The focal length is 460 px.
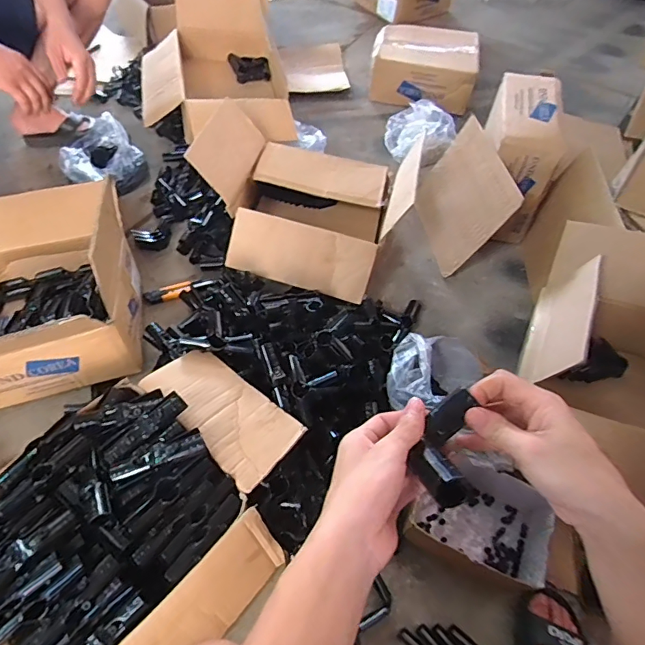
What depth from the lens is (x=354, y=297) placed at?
0.995m

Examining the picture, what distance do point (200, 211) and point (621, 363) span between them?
39.60 inches

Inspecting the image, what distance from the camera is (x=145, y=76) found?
4.437ft

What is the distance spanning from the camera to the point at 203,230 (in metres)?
1.097

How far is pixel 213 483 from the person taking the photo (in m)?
0.665

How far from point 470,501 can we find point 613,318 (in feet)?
1.464

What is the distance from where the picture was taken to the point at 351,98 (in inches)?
63.18

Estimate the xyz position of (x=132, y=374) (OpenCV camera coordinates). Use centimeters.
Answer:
(-35.5, 9.7, 86.3)

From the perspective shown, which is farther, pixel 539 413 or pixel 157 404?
pixel 157 404

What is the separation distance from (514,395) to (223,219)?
862 mm

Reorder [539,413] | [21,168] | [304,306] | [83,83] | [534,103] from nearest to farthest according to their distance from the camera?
[539,413]
[304,306]
[83,83]
[534,103]
[21,168]

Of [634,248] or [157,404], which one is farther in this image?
[634,248]

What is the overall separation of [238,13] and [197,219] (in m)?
0.729

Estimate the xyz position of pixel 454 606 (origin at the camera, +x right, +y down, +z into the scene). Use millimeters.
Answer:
(204, 438, 710)

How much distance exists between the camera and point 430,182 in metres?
1.258

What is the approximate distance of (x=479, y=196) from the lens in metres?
1.089

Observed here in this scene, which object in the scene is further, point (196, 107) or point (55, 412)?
point (196, 107)

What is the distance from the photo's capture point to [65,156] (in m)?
1.202

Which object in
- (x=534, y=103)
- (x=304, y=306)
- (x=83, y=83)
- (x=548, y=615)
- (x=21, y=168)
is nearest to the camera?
(x=548, y=615)

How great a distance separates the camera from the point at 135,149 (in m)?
1.250

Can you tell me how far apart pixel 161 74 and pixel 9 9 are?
36.1cm

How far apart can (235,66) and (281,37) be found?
1.422 ft

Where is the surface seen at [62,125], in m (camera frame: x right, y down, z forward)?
(-0.727, -0.551, 1.288)
